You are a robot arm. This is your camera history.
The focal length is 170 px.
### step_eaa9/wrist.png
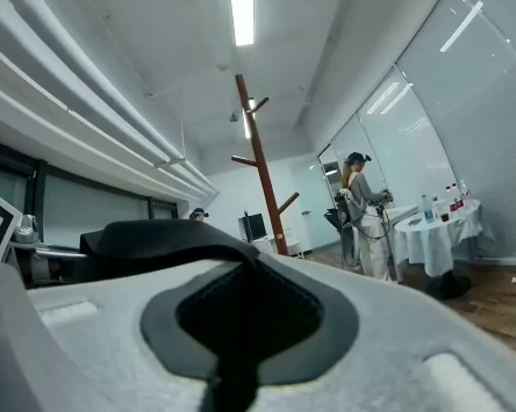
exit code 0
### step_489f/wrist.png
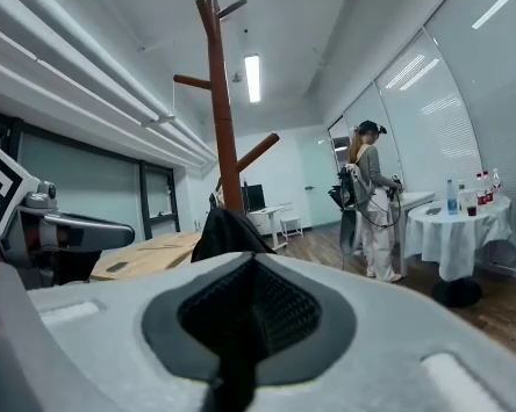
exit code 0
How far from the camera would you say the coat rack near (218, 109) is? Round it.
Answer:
1 foot
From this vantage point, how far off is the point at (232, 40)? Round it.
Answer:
6 feet
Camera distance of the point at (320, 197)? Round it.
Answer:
14 feet
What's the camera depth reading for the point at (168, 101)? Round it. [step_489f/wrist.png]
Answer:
8 feet
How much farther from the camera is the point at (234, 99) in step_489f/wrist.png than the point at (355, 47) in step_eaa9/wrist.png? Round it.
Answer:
6 feet
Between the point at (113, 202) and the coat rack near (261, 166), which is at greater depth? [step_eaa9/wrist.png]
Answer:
the point at (113, 202)
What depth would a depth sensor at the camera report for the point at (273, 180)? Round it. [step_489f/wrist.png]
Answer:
14 feet
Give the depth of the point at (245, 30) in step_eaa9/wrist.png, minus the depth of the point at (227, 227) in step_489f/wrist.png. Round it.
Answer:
3 feet
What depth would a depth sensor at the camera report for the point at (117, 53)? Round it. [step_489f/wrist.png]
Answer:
4 feet
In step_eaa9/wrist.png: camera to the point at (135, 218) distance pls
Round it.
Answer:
7 feet
